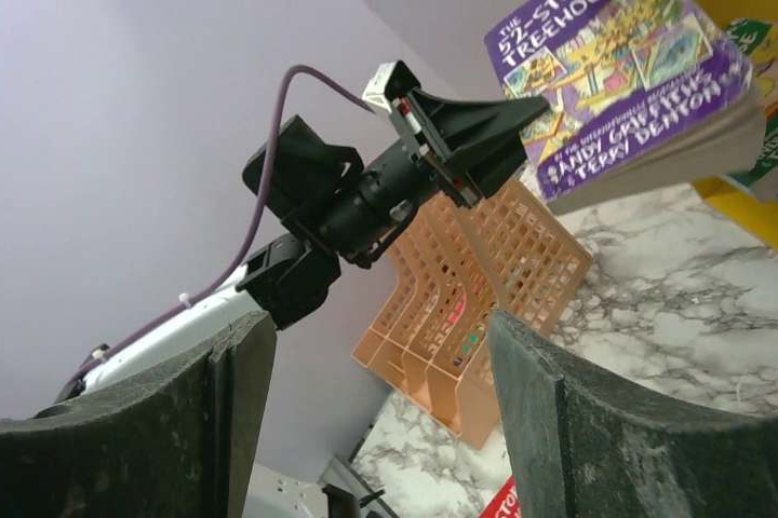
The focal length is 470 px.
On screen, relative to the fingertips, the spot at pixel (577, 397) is lower.
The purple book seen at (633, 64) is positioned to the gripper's right.
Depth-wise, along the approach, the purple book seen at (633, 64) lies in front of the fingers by 21 cm.
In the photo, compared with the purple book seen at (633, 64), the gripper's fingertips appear lower.
